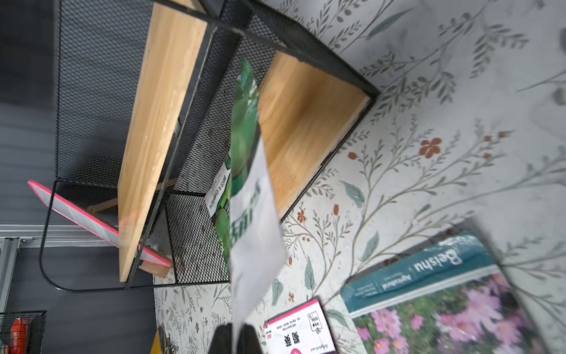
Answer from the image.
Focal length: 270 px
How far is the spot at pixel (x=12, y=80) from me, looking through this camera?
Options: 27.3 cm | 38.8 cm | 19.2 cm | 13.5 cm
38.8 cm
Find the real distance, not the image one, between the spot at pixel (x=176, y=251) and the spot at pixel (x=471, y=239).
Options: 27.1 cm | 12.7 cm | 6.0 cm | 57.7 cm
57.7 cm
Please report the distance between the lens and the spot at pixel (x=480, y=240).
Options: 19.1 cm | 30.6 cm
19.1 cm
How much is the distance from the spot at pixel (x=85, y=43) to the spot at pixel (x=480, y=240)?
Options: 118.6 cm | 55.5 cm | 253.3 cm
55.5 cm
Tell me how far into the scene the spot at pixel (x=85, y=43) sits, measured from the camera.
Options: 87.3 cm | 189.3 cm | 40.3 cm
40.3 cm
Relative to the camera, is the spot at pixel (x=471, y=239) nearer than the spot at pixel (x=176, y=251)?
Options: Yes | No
Yes
